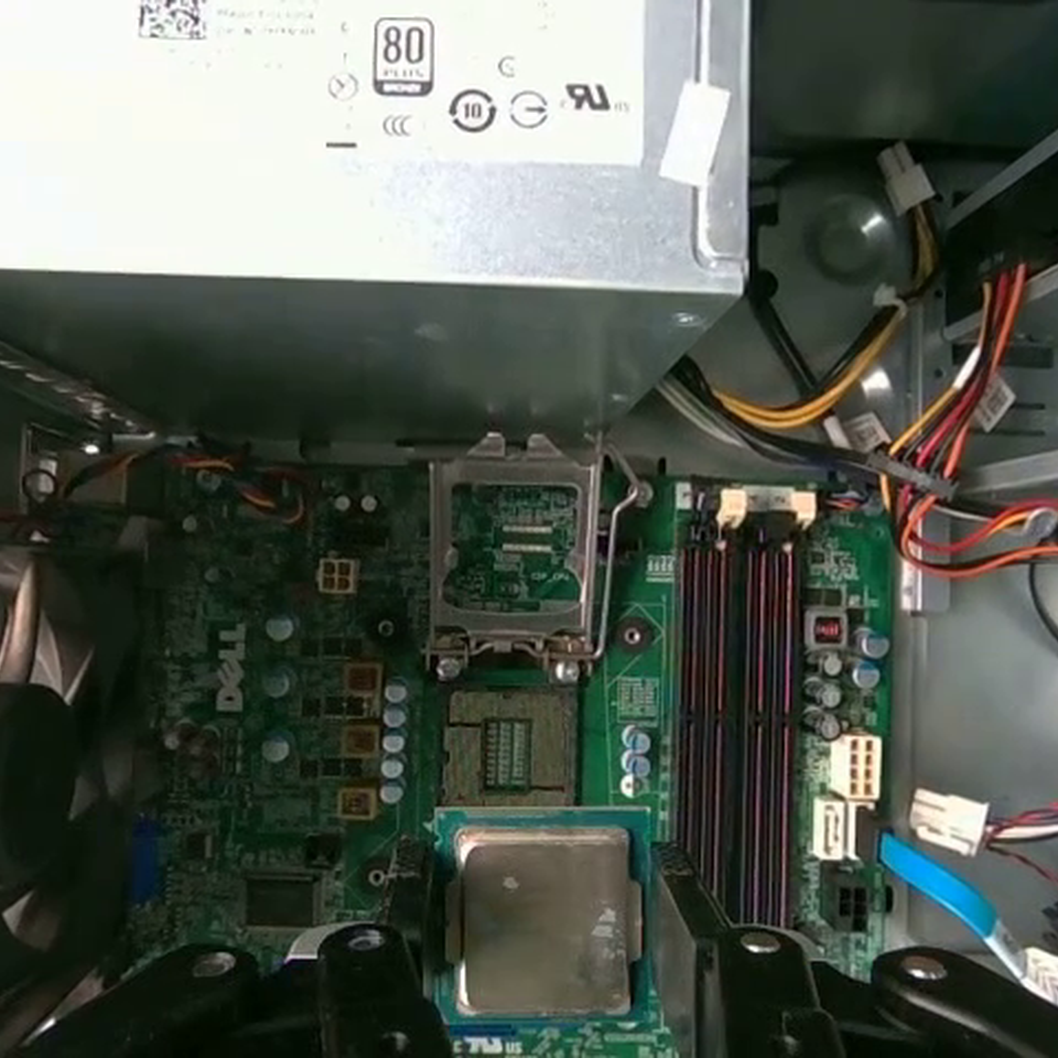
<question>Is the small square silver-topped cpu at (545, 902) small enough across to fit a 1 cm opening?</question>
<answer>No.</answer>
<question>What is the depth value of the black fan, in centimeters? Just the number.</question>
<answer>15.3</answer>
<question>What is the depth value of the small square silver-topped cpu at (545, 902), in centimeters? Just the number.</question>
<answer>14.7</answer>
